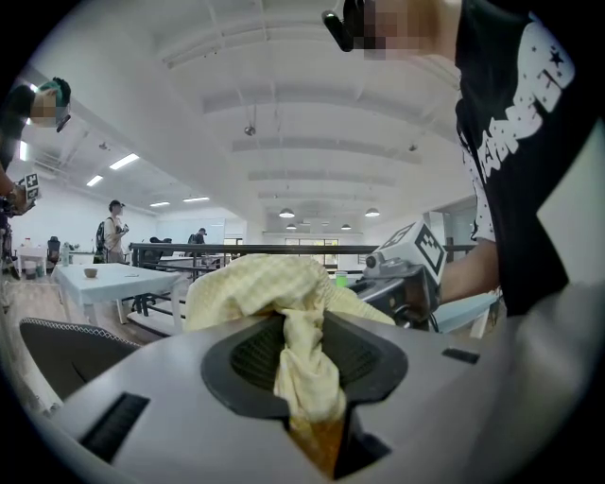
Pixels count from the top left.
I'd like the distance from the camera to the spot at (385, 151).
337.3 centimetres

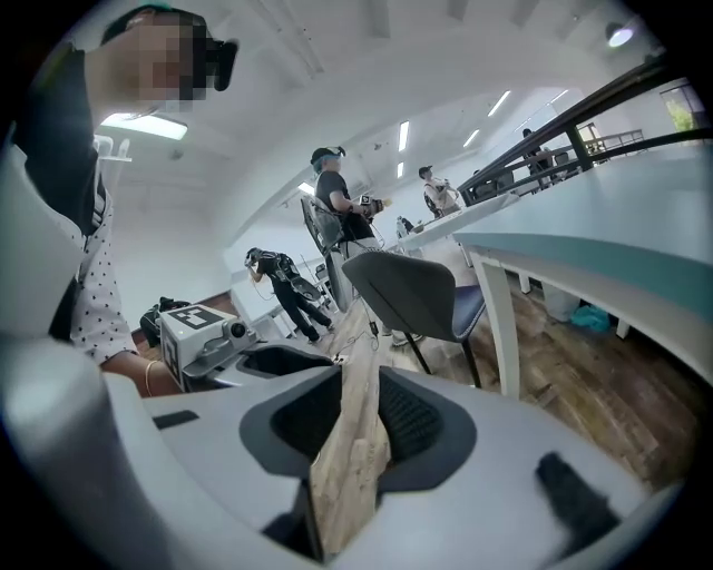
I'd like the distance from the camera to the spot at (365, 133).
171.5 centimetres

